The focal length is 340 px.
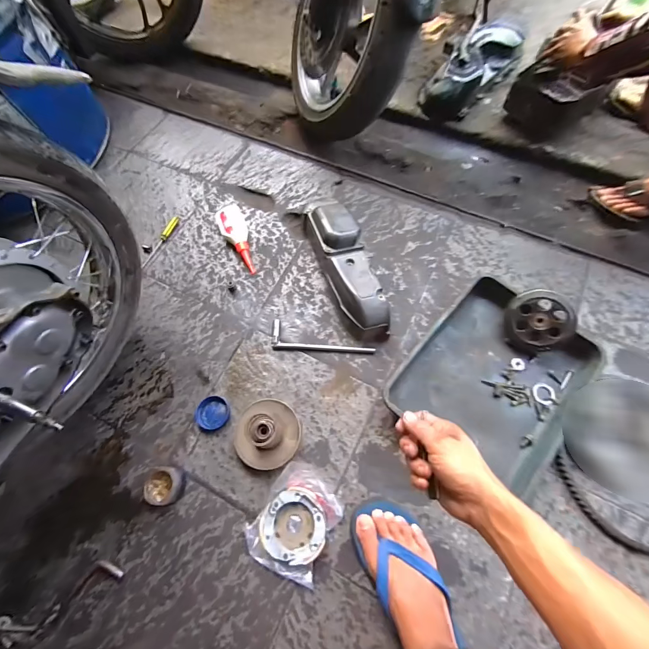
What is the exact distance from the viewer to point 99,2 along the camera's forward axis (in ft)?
3.412

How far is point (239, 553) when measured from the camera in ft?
1.854

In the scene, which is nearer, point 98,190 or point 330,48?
point 98,190

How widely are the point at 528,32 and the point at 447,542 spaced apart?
1.584m

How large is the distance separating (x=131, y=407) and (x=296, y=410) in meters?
0.325

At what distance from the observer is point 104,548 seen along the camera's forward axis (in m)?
0.569

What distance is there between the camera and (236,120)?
100.2 centimetres

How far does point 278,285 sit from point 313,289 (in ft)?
0.266

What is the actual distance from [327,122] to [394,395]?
2.248ft

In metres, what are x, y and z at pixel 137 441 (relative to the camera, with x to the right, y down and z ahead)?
(-0.355, 0.219, 0.635)

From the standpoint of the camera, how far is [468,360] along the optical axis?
0.667 meters

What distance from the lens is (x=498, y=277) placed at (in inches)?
29.23

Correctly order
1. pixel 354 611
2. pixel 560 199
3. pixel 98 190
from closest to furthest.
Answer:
1. pixel 98 190
2. pixel 354 611
3. pixel 560 199

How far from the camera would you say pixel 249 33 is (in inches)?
44.13

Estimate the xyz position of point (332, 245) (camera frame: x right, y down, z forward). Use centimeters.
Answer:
(1.5, -16.6, 69.2)

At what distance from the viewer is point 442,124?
3.125ft

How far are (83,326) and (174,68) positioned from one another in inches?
43.96

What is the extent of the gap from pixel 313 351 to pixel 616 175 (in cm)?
91.1

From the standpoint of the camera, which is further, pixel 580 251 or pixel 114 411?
pixel 580 251

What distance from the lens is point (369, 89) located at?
713 millimetres

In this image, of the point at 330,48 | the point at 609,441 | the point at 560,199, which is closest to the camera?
the point at 609,441

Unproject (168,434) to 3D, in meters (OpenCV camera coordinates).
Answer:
(-0.297, 0.206, 0.636)

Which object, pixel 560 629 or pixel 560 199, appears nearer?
pixel 560 629
